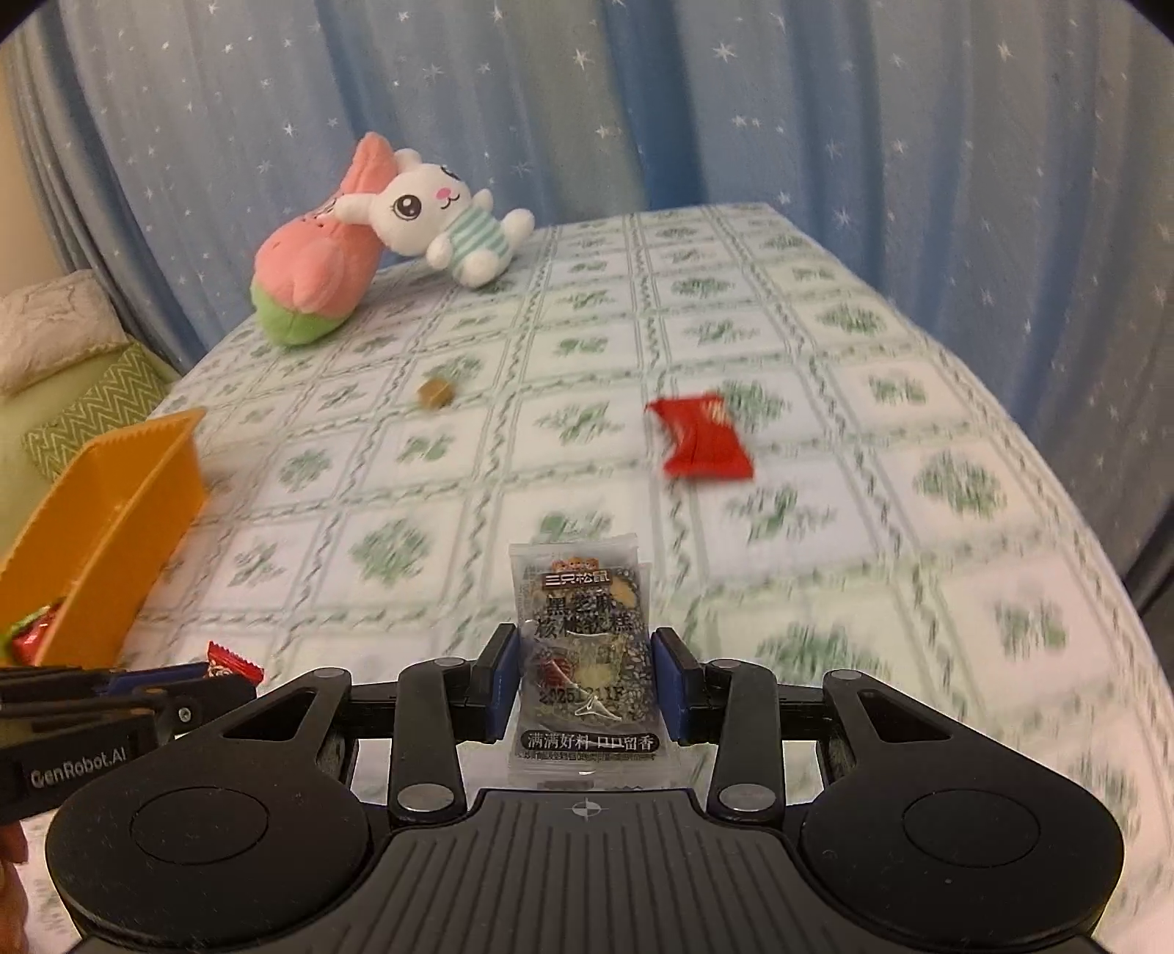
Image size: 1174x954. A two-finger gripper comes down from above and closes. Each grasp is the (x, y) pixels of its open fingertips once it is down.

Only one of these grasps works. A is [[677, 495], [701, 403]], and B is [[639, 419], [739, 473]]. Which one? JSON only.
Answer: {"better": "A", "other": "slips"}

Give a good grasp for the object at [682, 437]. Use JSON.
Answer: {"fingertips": [[649, 442], [743, 418]]}

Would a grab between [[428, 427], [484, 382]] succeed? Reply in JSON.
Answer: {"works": false, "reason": "misses"}

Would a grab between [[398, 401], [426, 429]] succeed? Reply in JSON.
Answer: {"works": false, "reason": "misses"}

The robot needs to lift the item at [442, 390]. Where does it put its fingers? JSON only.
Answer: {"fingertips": [[406, 420], [459, 376]]}

